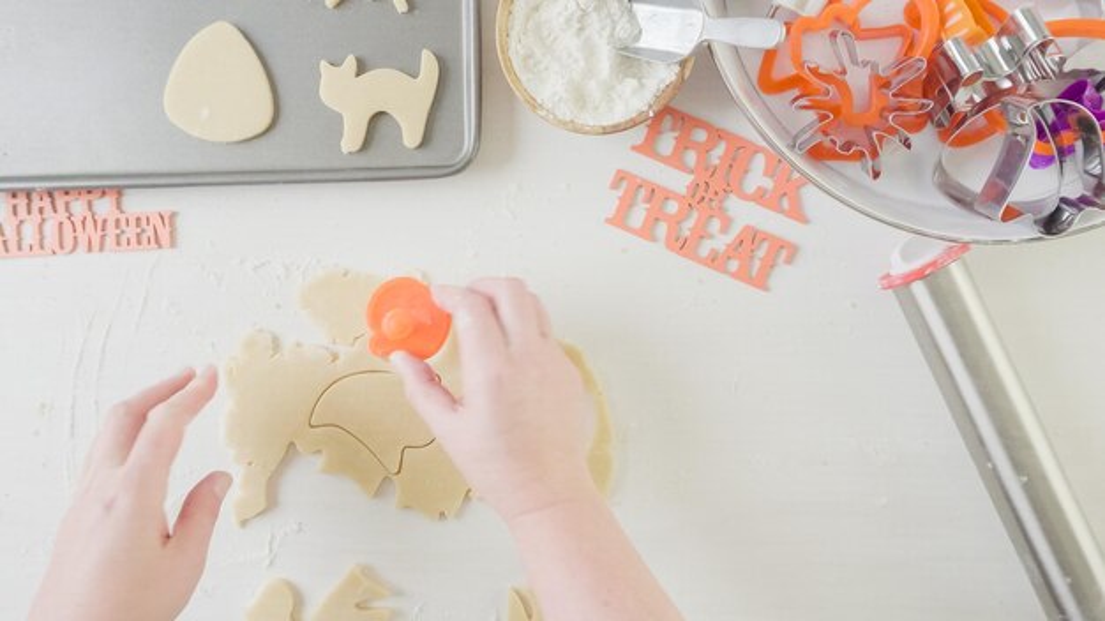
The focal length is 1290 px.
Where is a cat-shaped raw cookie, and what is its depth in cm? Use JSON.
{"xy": [380, 99], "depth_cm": 79.5}
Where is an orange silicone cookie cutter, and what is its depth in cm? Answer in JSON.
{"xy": [406, 320], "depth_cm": 74.5}
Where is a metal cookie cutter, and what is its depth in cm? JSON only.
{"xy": [855, 119], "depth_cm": 73.3}
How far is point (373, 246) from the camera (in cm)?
80.4
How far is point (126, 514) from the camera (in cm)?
70.8
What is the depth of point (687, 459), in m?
0.790
